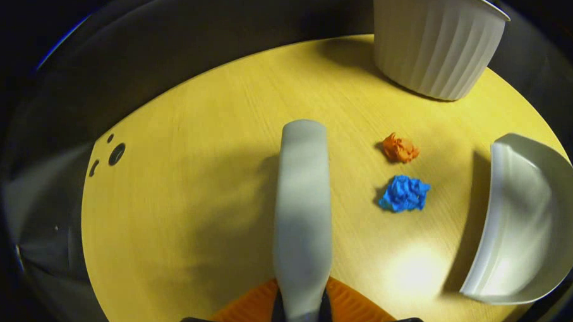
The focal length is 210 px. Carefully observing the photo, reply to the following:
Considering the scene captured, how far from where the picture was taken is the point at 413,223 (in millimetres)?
146

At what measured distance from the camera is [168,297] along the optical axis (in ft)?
0.456

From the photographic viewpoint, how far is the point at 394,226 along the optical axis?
0.485 ft

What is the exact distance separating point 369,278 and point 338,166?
0.118 metres

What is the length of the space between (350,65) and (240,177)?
0.236 m

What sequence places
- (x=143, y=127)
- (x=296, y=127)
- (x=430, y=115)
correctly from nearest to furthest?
1. (x=296, y=127)
2. (x=430, y=115)
3. (x=143, y=127)

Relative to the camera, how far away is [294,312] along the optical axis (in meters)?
0.080

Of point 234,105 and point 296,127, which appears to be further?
point 234,105

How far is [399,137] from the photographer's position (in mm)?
189

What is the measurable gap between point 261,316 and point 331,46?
0.398 meters

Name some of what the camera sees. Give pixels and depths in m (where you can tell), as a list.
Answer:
- white ribbed garbage bin [431,34]
- yellow bench [198,208]: 0.184 m

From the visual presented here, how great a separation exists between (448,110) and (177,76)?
1.401ft

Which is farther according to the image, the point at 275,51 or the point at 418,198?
the point at 275,51

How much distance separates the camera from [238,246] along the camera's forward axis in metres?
0.160

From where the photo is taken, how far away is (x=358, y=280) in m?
0.130

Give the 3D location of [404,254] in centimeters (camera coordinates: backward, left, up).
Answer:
(-13.4, -10.1, -8.8)

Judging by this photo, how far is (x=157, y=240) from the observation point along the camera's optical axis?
17.3 centimetres

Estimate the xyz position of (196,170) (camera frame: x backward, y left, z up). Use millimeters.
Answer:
(-207, 99, -9)
